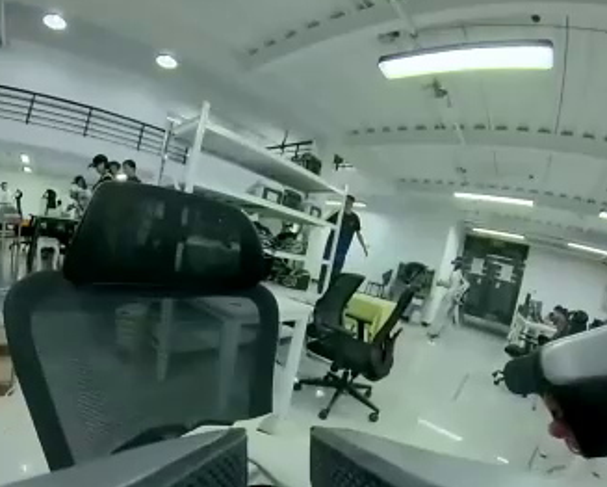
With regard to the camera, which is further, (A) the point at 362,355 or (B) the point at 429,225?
(B) the point at 429,225

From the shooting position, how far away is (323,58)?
258.6 centimetres

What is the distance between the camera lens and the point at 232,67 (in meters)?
2.653

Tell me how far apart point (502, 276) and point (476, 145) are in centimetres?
367.9

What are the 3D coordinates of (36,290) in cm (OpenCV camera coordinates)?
(-39.1, 5.5, 30.6)

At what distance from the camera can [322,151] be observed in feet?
12.576

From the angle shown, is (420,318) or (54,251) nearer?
(54,251)

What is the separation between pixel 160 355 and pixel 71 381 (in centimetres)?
15.8

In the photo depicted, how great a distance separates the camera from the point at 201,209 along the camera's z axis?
49.8cm

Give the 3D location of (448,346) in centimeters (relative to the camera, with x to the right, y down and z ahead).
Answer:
(265.0, 177.6, 459.5)

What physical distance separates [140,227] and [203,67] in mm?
2776

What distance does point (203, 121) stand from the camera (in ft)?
6.222

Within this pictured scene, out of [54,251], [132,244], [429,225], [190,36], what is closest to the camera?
[132,244]

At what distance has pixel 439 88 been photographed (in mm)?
2083

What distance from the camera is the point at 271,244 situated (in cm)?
266.8

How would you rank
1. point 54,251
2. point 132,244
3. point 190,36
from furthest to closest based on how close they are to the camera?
point 54,251
point 190,36
point 132,244

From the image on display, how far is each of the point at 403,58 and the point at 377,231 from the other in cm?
415.0

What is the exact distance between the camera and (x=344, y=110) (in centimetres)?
355.3

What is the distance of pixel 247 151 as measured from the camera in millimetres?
2418

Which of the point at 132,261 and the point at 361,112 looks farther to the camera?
the point at 361,112

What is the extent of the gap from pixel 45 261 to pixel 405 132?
517.8 centimetres

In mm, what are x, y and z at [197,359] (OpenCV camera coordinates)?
(-203, 221, 484)

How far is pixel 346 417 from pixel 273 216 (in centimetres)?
213.5
